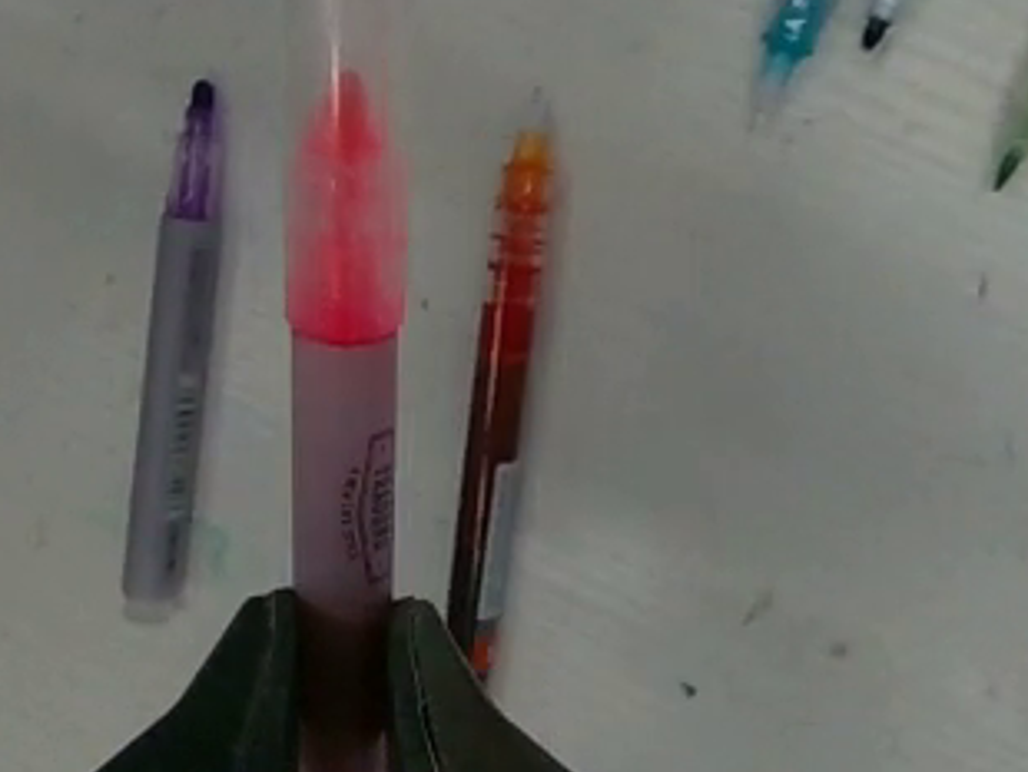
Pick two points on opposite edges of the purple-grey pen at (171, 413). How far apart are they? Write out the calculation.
Real span ≈ 10.3 cm
Endpoints: (152, 613), (205, 82)
Apparent span = √((205 − 152)² + (613 − 82)²) = 534 px
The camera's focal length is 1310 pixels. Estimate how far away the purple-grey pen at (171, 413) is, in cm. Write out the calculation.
Distance from the camera = focal length × real span ÷ apparent span = 1310 × 10.3 ÷ 534 = 25.3 cm
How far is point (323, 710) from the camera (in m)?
0.141
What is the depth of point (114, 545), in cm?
26.7
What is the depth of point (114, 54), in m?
0.250
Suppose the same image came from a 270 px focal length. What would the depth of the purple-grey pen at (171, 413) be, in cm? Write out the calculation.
Distance from the camera = focal length × real span ÷ apparent span = 270 × 10.3 ÷ 534 = 5.2 cm
